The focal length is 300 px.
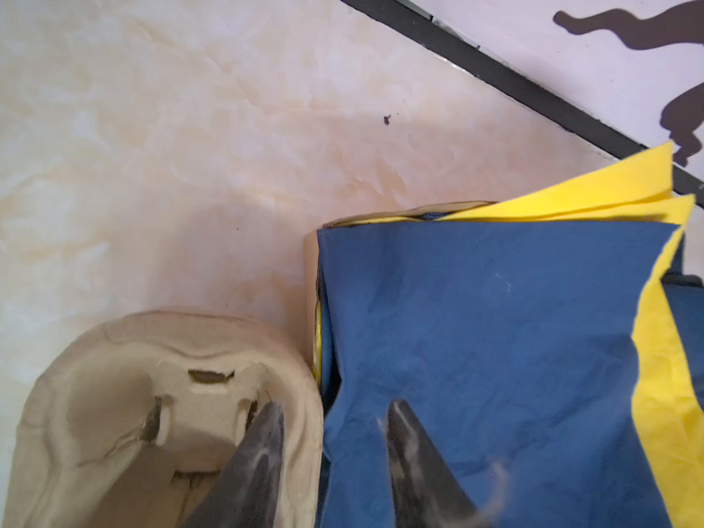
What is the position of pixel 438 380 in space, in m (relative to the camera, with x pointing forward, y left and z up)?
(0.155, -0.043, -0.055)

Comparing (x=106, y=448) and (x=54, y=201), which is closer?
(x=106, y=448)

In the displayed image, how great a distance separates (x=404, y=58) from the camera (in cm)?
19.7

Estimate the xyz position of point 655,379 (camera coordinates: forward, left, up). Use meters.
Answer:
(0.189, -0.178, -0.063)

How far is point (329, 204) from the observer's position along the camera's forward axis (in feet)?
0.602

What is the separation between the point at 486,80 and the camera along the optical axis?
0.227 m

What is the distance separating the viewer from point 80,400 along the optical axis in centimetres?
10.2

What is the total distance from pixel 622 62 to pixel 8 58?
1.263ft

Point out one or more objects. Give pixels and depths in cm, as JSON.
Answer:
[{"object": "cup carrier", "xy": [135, 388], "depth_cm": 12.1}]

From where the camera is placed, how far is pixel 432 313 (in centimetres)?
15.0

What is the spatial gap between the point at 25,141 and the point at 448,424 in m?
0.260

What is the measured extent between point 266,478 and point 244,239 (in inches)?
4.75

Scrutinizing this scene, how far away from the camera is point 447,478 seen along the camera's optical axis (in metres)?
0.067

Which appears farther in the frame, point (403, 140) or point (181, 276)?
point (403, 140)

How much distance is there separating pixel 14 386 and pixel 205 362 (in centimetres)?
12.1

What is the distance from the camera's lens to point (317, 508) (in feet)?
0.434

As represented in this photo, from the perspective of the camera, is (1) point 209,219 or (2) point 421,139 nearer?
(1) point 209,219

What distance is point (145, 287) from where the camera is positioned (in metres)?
0.157
